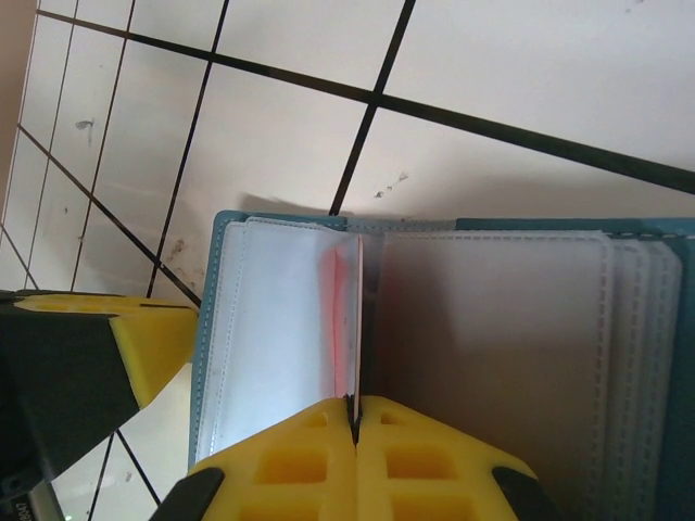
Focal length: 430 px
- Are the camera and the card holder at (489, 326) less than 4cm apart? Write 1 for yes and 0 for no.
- 0
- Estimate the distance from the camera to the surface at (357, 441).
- 7.1cm
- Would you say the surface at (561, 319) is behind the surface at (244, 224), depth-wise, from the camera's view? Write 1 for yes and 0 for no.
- 0
